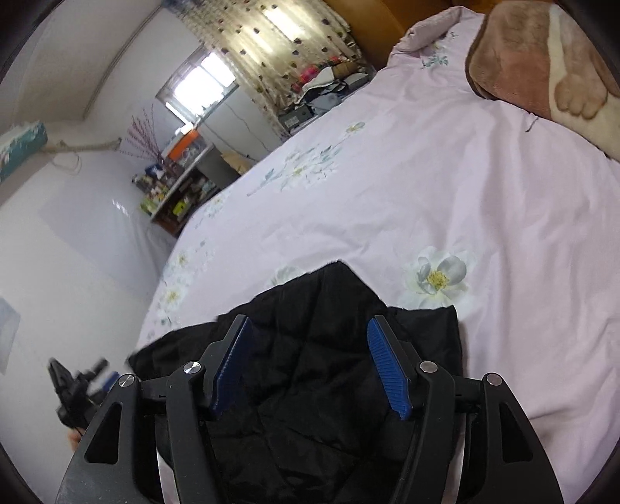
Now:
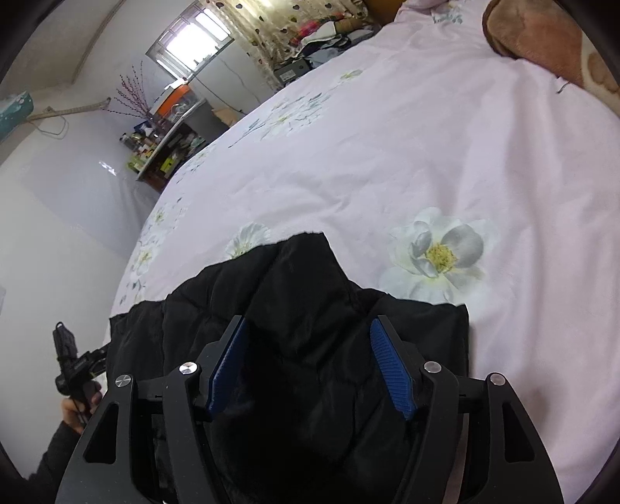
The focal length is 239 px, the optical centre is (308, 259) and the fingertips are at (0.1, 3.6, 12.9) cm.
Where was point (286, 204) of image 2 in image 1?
[318, 249]
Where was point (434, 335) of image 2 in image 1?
[430, 335]
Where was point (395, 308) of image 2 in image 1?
[403, 317]
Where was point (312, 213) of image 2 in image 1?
[341, 255]
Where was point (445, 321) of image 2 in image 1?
[438, 321]
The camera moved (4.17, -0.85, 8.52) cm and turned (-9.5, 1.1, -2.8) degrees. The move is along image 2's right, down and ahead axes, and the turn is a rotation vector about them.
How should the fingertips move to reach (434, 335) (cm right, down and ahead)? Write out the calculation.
Match in image 1: (430, 335)
Lens distortion: too large to triangulate
Depth by eye ≈ 12.1 cm
Right of the camera ≈ 7.4 cm
Down from the camera ≈ 4.4 cm
From the fingertips = (right, down, depth) − fingertips = (7.4, 4.4, 12.1) − (0.1, 3.6, 12.9) = (7.3, 0.8, -0.8) cm
Would the fingertips close on that exact spot? no
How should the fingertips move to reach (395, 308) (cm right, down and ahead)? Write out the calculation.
Match in image 1: (403, 317)
Lens distortion: too large to triangulate
Depth by eye ≈ 14.3 cm
Right of the camera ≈ 5.6 cm
Down from the camera ≈ 3.1 cm
From the fingertips = (right, down, depth) − fingertips = (5.6, 3.1, 14.3) − (0.1, 3.6, 12.9) = (5.5, -0.5, 1.4) cm
Would the fingertips close on that exact spot? no
